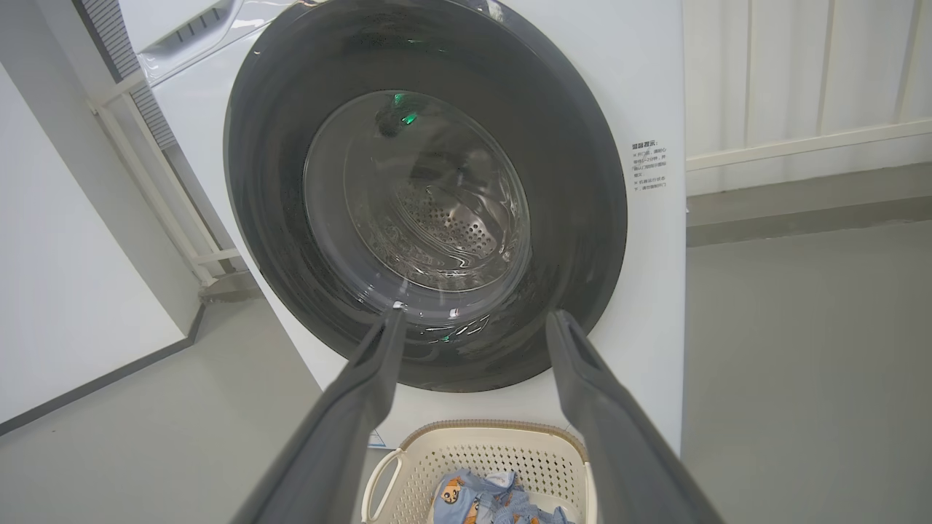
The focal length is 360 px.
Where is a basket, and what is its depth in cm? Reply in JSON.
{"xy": [486, 446], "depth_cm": 57.7}
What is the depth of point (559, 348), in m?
0.094
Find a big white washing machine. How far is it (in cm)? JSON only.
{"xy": [432, 140], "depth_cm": 41.4}
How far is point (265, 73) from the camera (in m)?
0.362
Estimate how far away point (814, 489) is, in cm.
47.1
